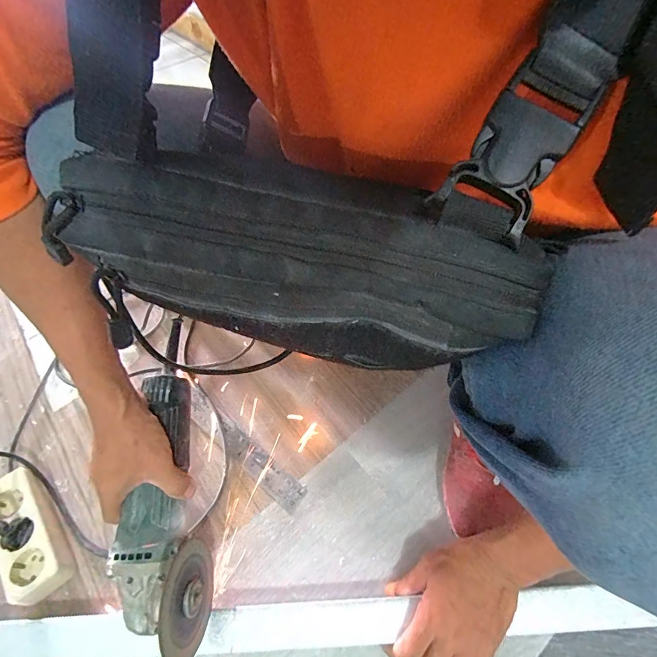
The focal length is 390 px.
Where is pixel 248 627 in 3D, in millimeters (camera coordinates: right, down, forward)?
(-82, 305, 393)

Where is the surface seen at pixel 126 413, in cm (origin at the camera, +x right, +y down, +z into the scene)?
(-18.8, 7.9, 35.9)

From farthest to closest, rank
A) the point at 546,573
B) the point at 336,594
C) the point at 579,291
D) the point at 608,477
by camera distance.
the point at 336,594 → the point at 546,573 → the point at 579,291 → the point at 608,477

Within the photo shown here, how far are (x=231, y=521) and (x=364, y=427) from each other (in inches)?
8.25

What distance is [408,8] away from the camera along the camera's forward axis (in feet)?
0.537

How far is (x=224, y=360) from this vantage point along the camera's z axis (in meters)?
0.626

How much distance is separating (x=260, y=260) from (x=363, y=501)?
41.2 centimetres

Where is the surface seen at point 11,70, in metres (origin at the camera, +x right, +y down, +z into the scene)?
(-0.181, -0.148, 0.221)

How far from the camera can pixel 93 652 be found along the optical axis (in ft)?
1.276

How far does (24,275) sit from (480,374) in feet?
1.112

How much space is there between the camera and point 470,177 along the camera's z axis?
14.5 centimetres

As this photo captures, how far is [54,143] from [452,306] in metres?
0.271

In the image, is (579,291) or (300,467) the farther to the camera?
(300,467)

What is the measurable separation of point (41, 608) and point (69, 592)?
32mm

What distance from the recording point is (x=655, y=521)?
10.7cm

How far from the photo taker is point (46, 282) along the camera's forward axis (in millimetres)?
311

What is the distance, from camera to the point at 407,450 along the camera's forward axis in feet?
1.721

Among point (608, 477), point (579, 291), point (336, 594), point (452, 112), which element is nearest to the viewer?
point (608, 477)

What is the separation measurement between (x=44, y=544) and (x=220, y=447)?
21.8cm

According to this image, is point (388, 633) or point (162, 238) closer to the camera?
point (162, 238)

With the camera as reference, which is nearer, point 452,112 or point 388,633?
point 452,112

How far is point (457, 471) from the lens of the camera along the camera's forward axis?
46.6 cm

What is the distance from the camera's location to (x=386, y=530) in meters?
0.475
